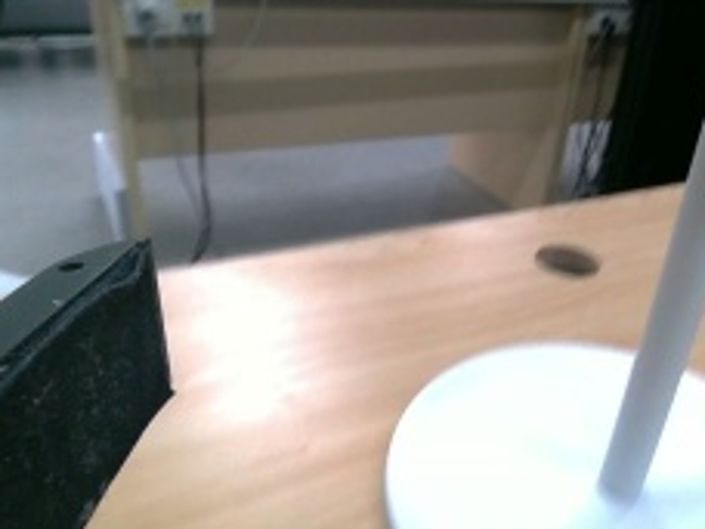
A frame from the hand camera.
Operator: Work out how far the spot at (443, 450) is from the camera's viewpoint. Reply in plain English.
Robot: Looking through the camera, the spot at (443, 450) is about 30.9cm away.
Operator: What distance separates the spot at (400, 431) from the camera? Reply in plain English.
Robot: The distance between the lens and the spot at (400, 431) is 31.8cm.
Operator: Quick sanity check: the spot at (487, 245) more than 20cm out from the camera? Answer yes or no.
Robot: yes
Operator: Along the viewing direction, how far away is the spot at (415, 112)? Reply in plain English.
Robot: The spot at (415, 112) appears at a camera distance of 174.1cm.
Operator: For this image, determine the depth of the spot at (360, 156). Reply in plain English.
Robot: The z-distance from the camera to the spot at (360, 156) is 259.8cm.
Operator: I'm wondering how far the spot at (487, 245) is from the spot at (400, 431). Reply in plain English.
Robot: distance from the spot at (400, 431) to the spot at (487, 245) is roughly 23.3cm
